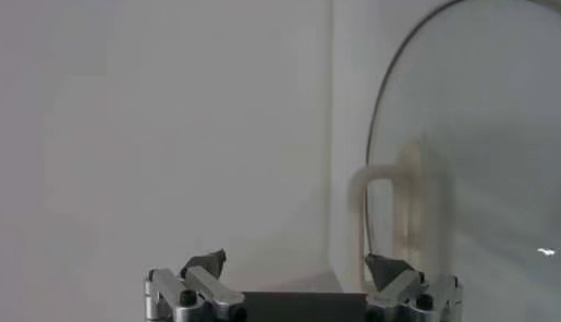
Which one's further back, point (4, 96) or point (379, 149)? Point (4, 96) is the farther one.
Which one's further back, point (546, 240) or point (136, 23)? Point (136, 23) is the farther one.
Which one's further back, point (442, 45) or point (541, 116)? Point (442, 45) is the farther one.
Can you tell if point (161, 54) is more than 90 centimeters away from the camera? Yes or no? no
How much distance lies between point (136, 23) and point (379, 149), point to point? roughly 33.9 centimeters
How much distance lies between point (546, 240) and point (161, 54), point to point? About 44.8 centimeters apart.
